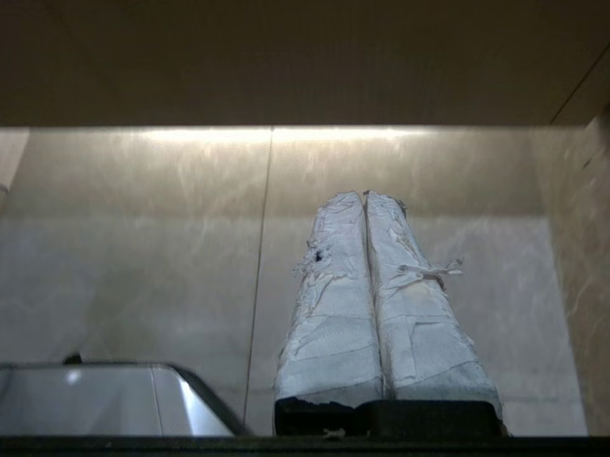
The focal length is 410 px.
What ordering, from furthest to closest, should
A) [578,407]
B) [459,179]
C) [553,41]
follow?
[459,179] → [578,407] → [553,41]

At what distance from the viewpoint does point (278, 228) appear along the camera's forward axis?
0.738 meters

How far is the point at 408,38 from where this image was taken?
1.508ft

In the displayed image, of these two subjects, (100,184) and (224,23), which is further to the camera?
(100,184)

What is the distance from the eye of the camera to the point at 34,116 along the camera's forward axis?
62.9 centimetres

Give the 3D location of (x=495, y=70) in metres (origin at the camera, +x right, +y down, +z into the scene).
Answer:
(0.237, -0.197, 0.494)

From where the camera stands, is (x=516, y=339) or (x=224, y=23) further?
(x=516, y=339)

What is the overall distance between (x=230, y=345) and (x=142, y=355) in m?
0.152

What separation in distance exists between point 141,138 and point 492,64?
676 mm

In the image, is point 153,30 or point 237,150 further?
point 237,150

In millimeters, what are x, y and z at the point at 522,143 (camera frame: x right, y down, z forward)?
(424, -165, 769)

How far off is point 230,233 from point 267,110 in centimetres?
25.2

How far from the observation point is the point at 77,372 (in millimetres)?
478

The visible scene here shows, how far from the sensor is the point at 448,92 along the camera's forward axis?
535 mm

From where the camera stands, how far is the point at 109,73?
1.772ft

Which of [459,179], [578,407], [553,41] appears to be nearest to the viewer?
[553,41]

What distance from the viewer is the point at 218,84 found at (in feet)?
1.790

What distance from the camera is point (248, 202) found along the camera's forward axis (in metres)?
0.766

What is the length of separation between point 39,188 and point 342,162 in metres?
0.606

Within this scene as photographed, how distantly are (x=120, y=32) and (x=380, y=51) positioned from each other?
11.85 inches

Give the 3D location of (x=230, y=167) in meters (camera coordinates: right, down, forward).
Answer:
(-0.142, -0.116, 0.801)

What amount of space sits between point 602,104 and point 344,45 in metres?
0.367

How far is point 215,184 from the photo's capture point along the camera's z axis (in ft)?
2.596
